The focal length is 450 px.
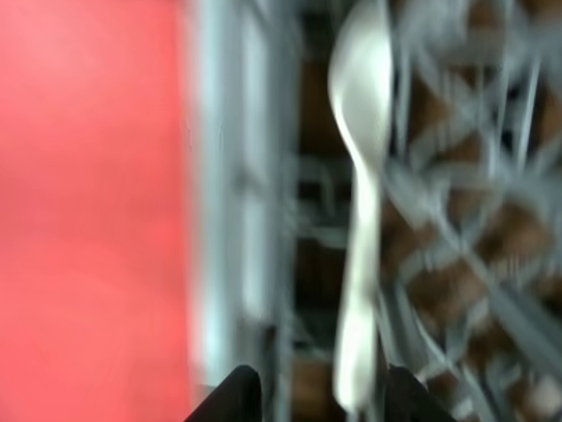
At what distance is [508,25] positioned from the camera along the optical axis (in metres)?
0.174

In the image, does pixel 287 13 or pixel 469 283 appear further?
pixel 469 283

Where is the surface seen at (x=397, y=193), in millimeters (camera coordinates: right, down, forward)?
(52, -8, 197)

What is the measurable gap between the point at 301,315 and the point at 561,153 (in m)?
0.139

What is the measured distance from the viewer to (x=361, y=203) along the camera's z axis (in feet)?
0.570

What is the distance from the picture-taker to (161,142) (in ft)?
0.706

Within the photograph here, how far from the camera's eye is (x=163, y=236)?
225 mm

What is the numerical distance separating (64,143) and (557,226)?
9.04 inches

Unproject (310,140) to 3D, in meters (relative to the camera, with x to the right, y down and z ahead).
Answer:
(0.014, -0.032, 0.204)

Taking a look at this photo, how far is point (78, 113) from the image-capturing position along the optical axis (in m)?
0.218

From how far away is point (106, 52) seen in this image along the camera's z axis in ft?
0.688

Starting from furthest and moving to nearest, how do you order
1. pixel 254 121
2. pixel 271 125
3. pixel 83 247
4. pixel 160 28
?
pixel 83 247 → pixel 160 28 → pixel 271 125 → pixel 254 121

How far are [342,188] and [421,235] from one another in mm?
42

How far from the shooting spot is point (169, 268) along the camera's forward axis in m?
0.228

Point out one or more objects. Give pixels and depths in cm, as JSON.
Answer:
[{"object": "white spoon", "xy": [362, 182], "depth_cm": 17.2}]

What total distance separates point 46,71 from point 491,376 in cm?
25.8

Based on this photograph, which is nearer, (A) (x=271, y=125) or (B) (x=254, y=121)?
(B) (x=254, y=121)

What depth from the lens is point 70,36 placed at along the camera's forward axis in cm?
21.1
